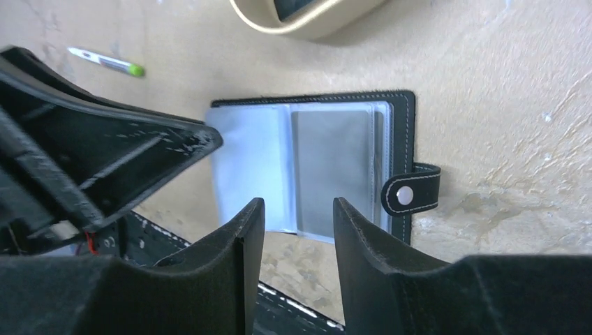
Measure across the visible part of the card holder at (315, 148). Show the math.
Physical size ≈ 10.0 cm
Edges: (319, 95), (327, 242)
Apparent size = √((327 − 319)² + (242 − 95)²) = 147 px
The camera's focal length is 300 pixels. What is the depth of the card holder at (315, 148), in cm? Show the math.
Distance = focal length × physical size ÷ apparent size = 300 × 10.0 ÷ 147 = 20.4 cm
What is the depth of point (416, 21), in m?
0.162
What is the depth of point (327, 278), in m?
0.232
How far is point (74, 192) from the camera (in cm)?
15.0
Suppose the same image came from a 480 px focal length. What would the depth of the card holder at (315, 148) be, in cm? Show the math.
Distance = focal length × physical size ÷ apparent size = 480 × 10.0 ÷ 147 = 32.7 cm
